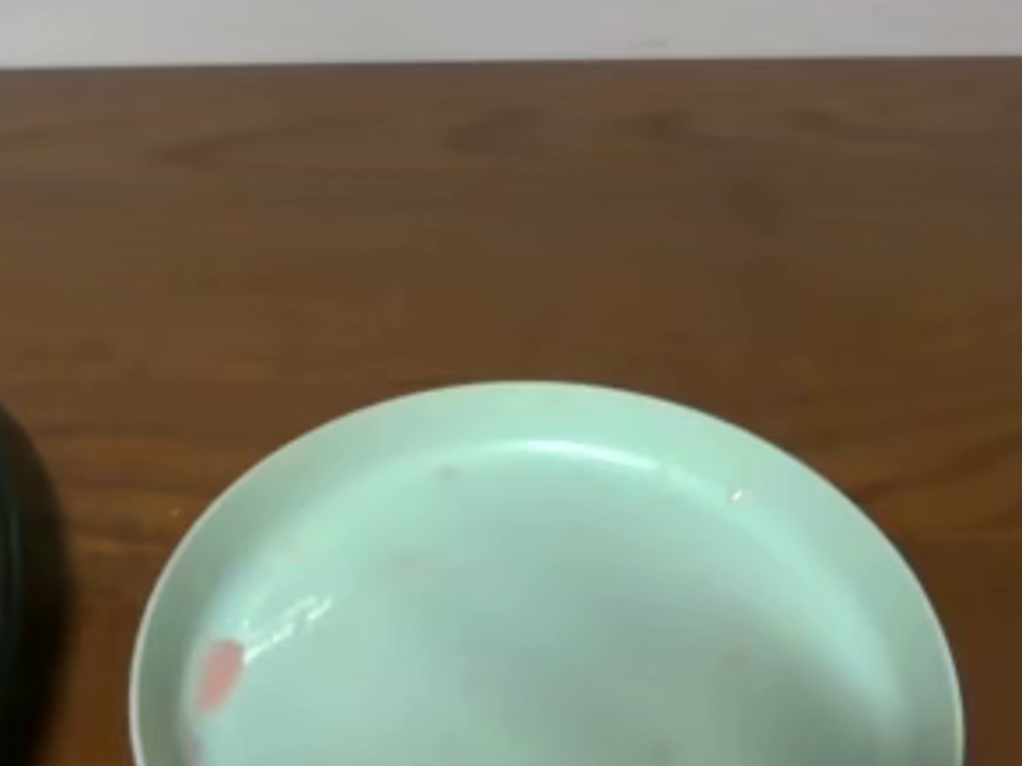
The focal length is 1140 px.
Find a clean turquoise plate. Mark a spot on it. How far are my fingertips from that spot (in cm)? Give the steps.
Where the fingertips would meet: at (459, 653), depth: about 9.5 cm
Clean turquoise plate: at (537, 638), depth: about 29.4 cm
Forward = object depth - fingertip depth = 29.4 - 9.5 = 19.9 cm
Right of the fingertips: about 2.0 cm
Down from the fingertips: about 6.9 cm
Distance = sqrt(forward^2 + right^2 + down^2) = sqrt(19.9^2 + 2.0^2 + 6.9^2) = 21.2 cm
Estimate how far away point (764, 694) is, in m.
0.280
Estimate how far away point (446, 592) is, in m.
0.307
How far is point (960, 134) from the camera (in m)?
0.559
